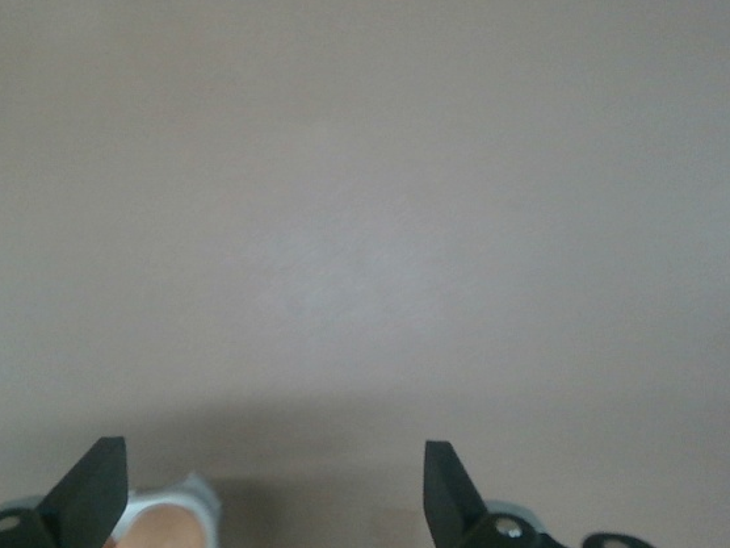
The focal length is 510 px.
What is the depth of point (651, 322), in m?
0.32
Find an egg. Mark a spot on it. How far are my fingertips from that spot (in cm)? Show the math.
Where the fingertips would meet: at (279, 451), depth ≈ 16.4 cm
Egg: at (162, 546), depth ≈ 25.3 cm
Ahead = object depth − fingertip depth = 25.3 − 16.4 = 8.9 cm
Right of the fingertips ≈ -6.5 cm
Down from the fingertips ≈ 8.1 cm
Distance = √(ahead² + right² + down²) = √(8.9² + (-6.5)² + 8.1²) = 13.7 cm
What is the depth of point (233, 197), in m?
0.33
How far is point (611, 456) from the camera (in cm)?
30.6
